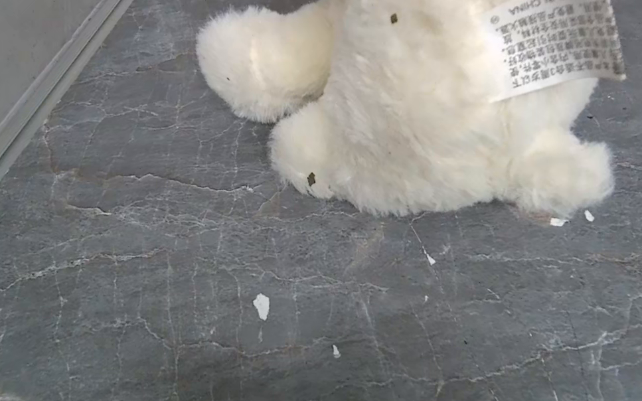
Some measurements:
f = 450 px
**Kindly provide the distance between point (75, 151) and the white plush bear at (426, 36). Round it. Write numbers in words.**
nineteen centimetres

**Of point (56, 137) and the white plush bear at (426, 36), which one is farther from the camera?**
point (56, 137)

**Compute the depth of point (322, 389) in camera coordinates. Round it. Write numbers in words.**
sixteen centimetres

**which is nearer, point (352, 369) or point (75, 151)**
point (352, 369)

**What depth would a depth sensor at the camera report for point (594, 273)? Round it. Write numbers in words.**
eighteen centimetres

